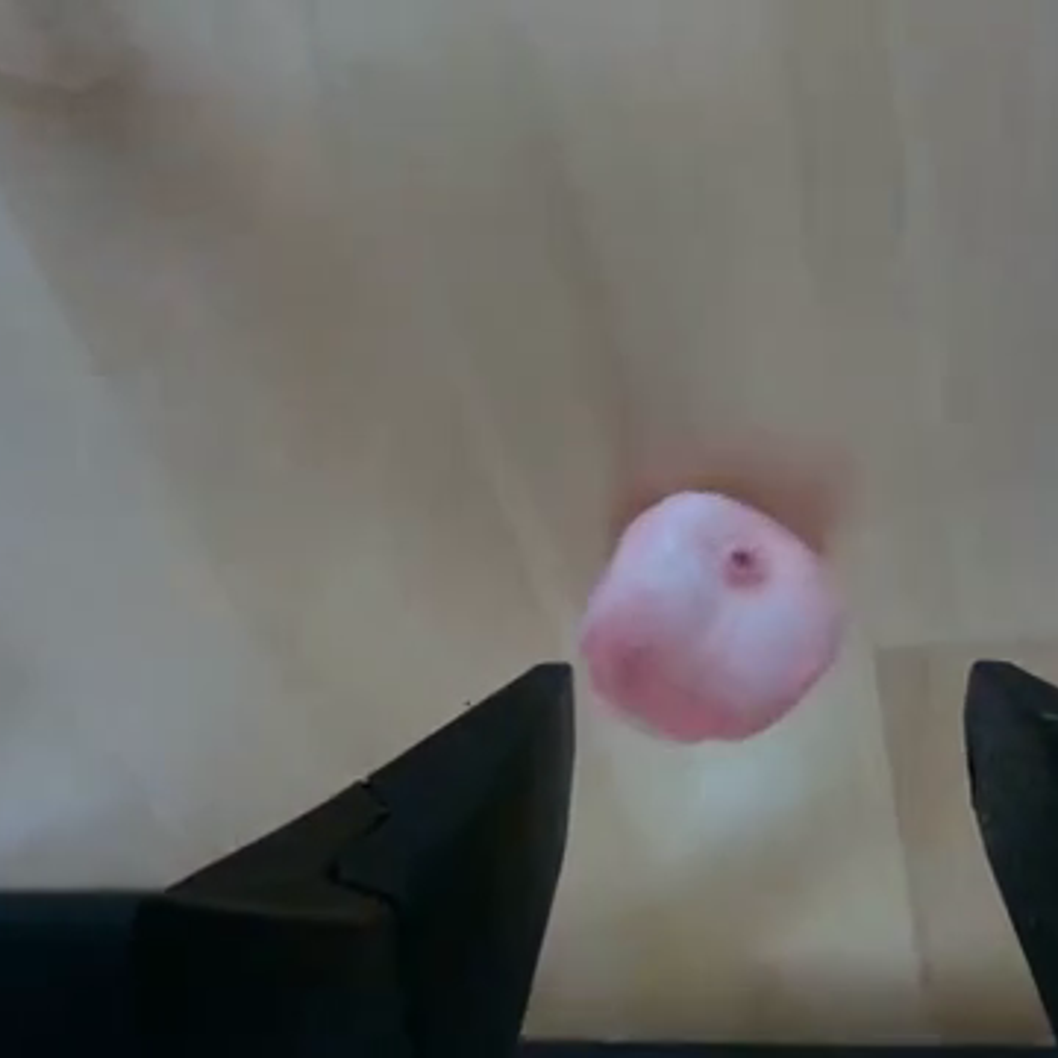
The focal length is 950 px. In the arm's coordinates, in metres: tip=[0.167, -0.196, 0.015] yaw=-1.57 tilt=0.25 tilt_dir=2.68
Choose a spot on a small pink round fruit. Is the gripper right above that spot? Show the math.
Small pink round fruit: pixel (715, 615)
Spot straight below the gripper: (763, 562)
Gap right in the image ≈ -0.006 m
Gap up in the image ≈ -0.006 m
Image right, in the arm's axes = (cos(yaw), sin(yaw)) = (cos(-1.57), sin(-1.57)) = (0.001, -1.000)
Image up, in the arm's axes = (-sin(yaw), cos(yaw)) = (1.000, 0.001)
Move = gap right * image right + gap up * image up = -0.006 * (0.001, -1.000) + (-0.006) * (1.000, 0.001) = (-0.006, 0.006) m
Goal = tip + move = (0.167, -0.196) + (-0.006, 0.006) = (0.161, -0.190) m
Distance to move = sqrt((-0.006)^2 + 0.006^2) = 0.008 m
Lined up (within 0.02 m)? 0.008 < 0.02, so yes
